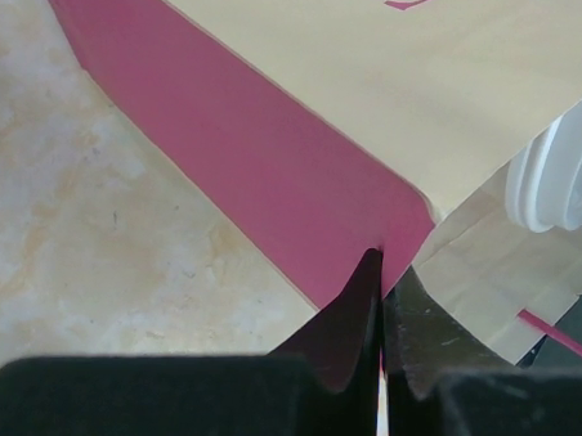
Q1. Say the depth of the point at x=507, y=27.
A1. 13.1 centimeters

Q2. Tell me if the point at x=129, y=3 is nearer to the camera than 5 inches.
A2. No

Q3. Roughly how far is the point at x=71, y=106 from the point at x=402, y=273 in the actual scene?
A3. 26.9 centimeters

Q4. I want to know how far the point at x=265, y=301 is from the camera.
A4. 36.2 centimeters

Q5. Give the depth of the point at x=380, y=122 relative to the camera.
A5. 11.7 centimeters

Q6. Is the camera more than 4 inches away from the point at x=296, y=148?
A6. Yes

